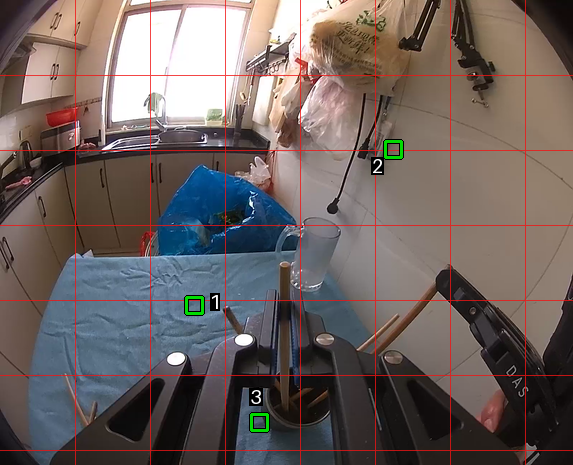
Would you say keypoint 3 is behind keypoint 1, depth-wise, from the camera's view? no
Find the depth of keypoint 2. 45.3 centimetres
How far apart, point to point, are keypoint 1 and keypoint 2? 56.4 centimetres
